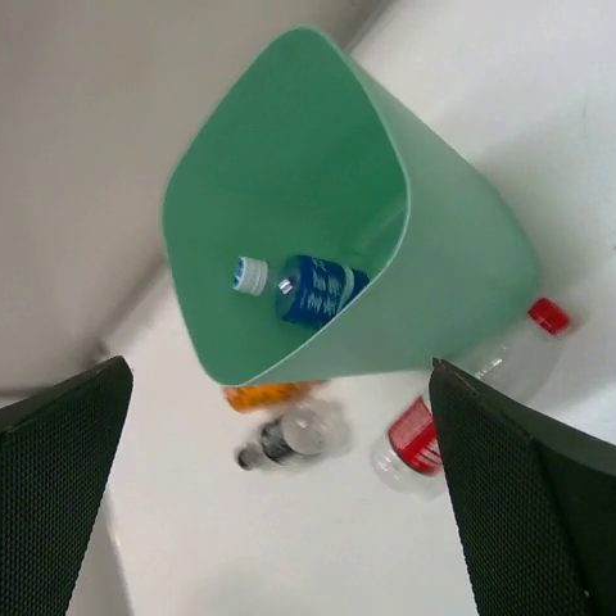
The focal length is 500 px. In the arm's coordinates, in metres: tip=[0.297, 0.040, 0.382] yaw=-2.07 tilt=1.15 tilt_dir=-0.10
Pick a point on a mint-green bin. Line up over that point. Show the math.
Mint-green bin: pixel (309, 161)
Spot straight below the gripper: (580, 371)
Error right in the picture ≈ -0.190 m
Error up in the picture ≈ 0.196 m
Picture right, in the arm's axes = (cos(yaw), sin(yaw)) = (cos(-2.07), sin(-2.07)) = (-0.479, -0.878)
Picture up, in the arm's axes = (-sin(yaw), cos(yaw)) = (0.878, -0.479)
Move = error right * picture right + error up * picture up = -0.190 * (-0.479, -0.878) + 0.196 * (0.878, -0.479) = (0.263, 0.073) m
Goal = tip + move = (0.297, 0.040) + (0.263, 0.073) = (0.560, 0.113) m
Length of the move = sqrt(0.263^2 + 0.073^2) = 0.273 m
Lined up to begin with (within 0.02 m)? 0.273 >= 0.02, so no
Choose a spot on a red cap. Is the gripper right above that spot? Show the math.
Red cap: pixel (544, 313)
Spot straight below the gripper: (580, 371)
Error right in the picture ≈ -0.017 m
Error up in the picture ≈ 0.048 m
Picture right, in the arm's axes = (cos(yaw), sin(yaw)) = (cos(-2.07), sin(-2.07)) = (-0.479, -0.878)
Picture up, in the arm's axes = (-sin(yaw), cos(yaw)) = (0.878, -0.479)
Move = error right * picture right + error up * picture up = -0.017 * (-0.479, -0.878) + 0.048 * (0.878, -0.479) = (0.050, -0.008) m
Goal = tip + move = (0.297, 0.040) + (0.050, -0.008) = (0.347, 0.032) m
Length of the move = sqrt(0.050^2 + (-0.008)^2) = 0.051 m
Lined up (within 0.02 m)? 0.051 >= 0.02, so no
